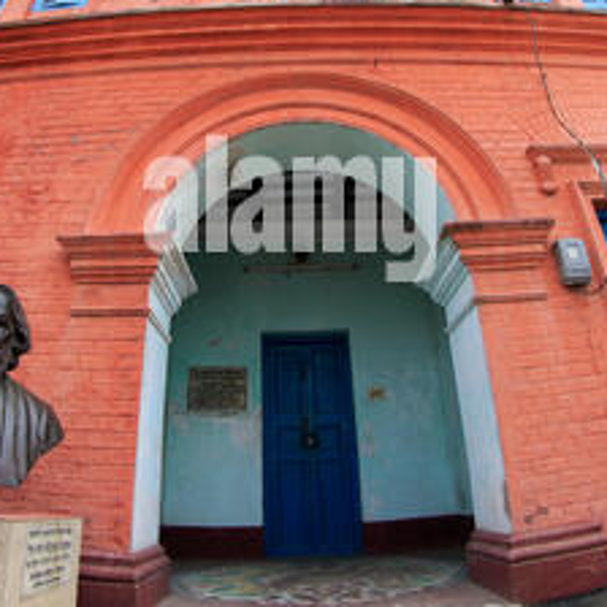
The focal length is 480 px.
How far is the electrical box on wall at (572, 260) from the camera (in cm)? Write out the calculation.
Opposite edges: (566, 237), (578, 288)
True span ≈ 39.8 cm
Span in the image = √((578 - 566)² + (288 - 237)²) = 52 px
Distance from the camera = focal length × true span / span in the image = 480 × 39.8 / 52 = 367.4 cm
